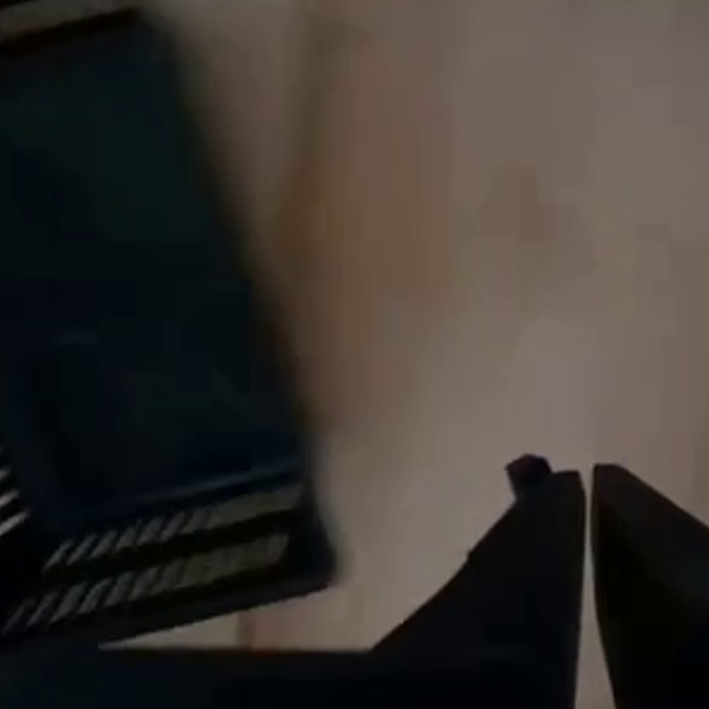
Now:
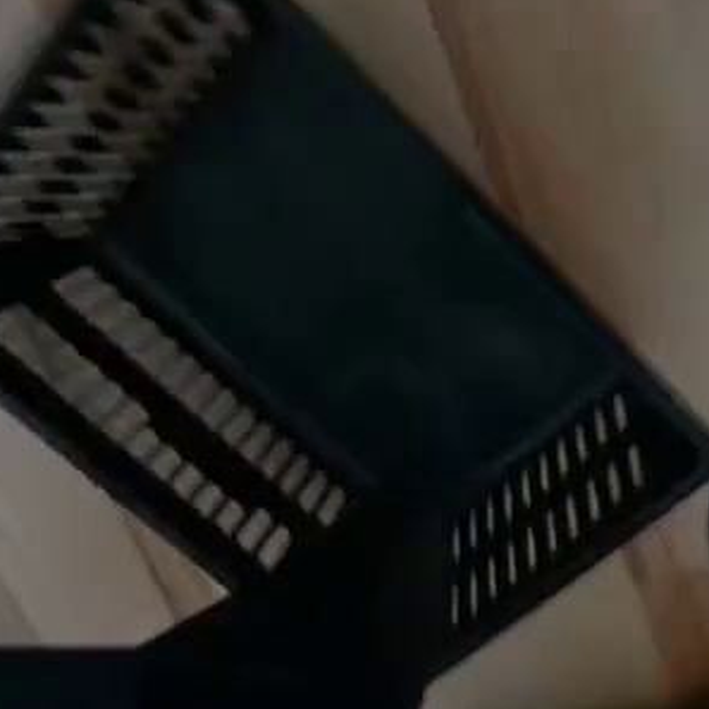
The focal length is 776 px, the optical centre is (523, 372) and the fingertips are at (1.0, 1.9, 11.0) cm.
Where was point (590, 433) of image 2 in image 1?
[250, 505]
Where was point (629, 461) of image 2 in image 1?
[271, 543]
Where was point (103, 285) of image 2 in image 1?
out of view
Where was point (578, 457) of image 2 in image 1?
[230, 521]
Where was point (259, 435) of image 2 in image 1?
out of view
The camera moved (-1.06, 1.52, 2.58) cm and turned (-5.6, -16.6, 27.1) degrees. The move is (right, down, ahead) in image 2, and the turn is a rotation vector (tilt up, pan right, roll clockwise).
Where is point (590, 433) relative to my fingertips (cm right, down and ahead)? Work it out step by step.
Match in image 1: (250, 505)
Lens distortion: small
Without the rotation = (250, 505) rotated by (5.6, 16.6, -27.1) degrees = (547, 478)
Shift in y = 478 − 433 = 45 px
Pixels from centre = 478 − 372 = 106 px
Depth = (focal length × move down − pixels from centre × move ahead) / shift = (776 × 1.52 − 106 × 2.58) / 45 = (1179.52 − 273.48) / 45 = 906.04 / 45 = 20.1 cm
Right of the camera = (x − centre x) × depth / focal length = (590 − 523) × 20.1 / 776 = 1.7 cm
Down from the camera = (y − centre y) × depth / focal length = (433 − 372) × 20.1 / 776 = 1.6 cm
From the fingertips = (right, down, depth) − fingertips = (1.7, 1.6, 20.1) − (1.0, 1.9, 11.0) = (0.7, -0.3, 9.1) cm
Between the fingers? no
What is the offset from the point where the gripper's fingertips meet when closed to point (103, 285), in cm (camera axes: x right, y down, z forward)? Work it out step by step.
Match in image 1: out of view, so can't triangulate
Depth ≈ 19.7 cm
Right of the camera = (x − centre x) × depth / focal length = (103 − 523) × 19.7 / 776 = -10.7 cm
Down from the camera = (y − centre y) × depth / focal length = (285 − 372) × 19.7 / 776 = -2.2 cm
From the fingertips = (right, down, depth) − fingertips = (-10.7, -2.2, 19.7) − (1.0, 1.9, 11.0) = (-11.7, -4.1, 8.7) cm
Between the fingers? no
